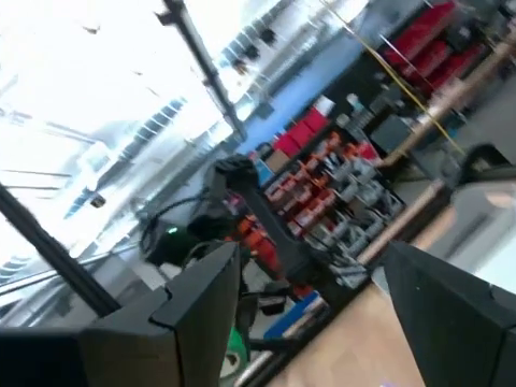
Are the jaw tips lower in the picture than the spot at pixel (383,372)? No.
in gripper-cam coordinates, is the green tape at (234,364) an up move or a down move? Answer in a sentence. Move the hand down.
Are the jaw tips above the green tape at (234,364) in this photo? Yes.
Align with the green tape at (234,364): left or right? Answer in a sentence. That's left.
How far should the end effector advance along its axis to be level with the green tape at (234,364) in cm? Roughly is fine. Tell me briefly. Approximately 21 cm.
